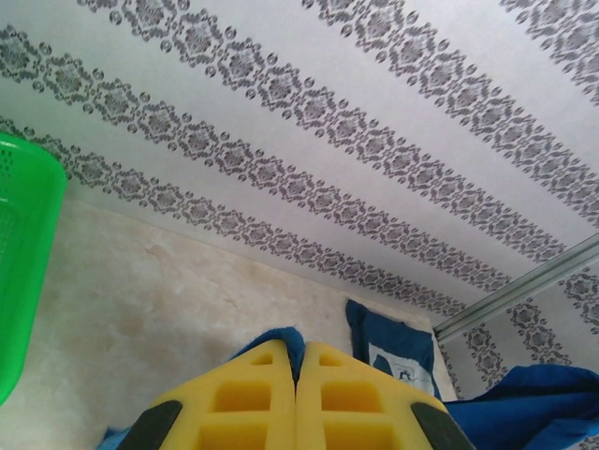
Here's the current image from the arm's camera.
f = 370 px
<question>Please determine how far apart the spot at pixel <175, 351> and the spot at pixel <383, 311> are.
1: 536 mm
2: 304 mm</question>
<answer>1</answer>
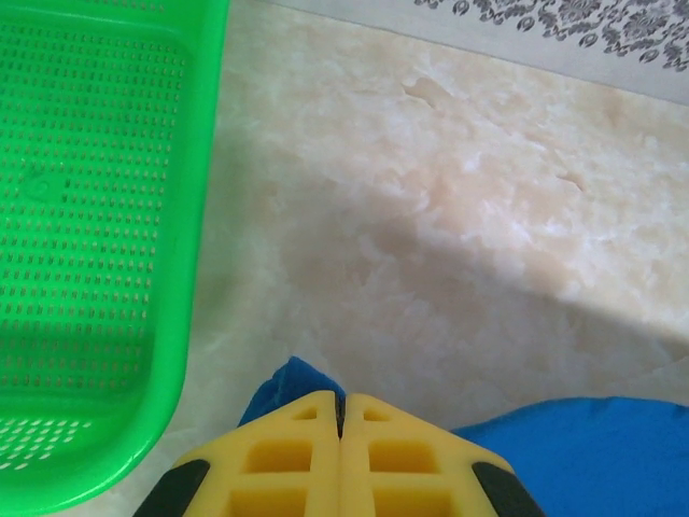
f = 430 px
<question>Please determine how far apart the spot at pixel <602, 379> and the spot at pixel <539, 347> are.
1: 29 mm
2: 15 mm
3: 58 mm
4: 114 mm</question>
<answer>3</answer>
